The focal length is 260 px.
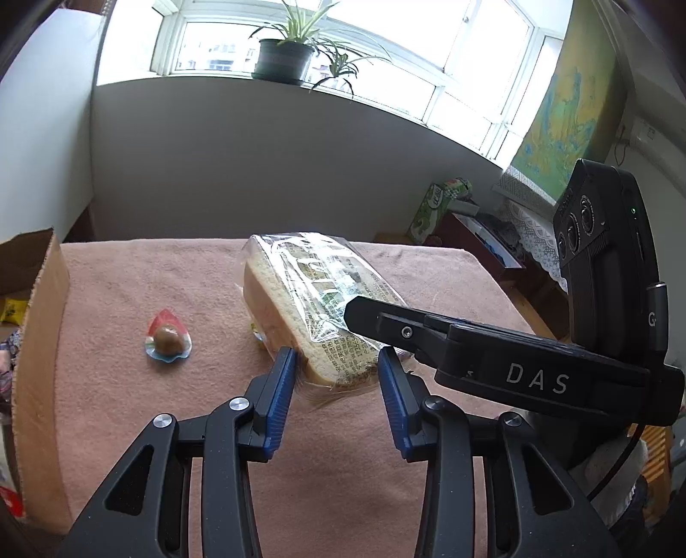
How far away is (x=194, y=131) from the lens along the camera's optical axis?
0.50m

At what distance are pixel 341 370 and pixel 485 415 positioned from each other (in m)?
0.20

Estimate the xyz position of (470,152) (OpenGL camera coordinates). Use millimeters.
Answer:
(508, 510, -829)

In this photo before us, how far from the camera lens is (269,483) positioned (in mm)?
131

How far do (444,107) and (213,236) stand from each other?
1668mm

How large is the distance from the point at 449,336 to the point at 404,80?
1744mm

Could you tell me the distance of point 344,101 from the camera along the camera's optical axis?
583mm

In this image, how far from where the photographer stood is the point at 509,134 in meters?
1.56

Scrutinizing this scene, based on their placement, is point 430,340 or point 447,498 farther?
point 430,340

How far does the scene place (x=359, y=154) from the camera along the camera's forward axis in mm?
719

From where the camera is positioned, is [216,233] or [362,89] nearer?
[216,233]

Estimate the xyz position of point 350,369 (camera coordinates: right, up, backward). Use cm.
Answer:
(0.5, -3.8, -11.5)

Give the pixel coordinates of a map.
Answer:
(562, 129)

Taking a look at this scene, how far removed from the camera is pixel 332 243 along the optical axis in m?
0.18

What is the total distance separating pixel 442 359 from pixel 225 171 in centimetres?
71.1

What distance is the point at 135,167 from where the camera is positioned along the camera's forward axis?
1.579 ft

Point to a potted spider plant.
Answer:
(296,52)

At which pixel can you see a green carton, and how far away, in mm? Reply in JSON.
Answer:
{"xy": [433, 206], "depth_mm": 888}

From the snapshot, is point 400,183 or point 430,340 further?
point 400,183

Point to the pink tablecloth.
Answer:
(129, 429)

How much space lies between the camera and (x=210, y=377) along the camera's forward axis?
175 millimetres
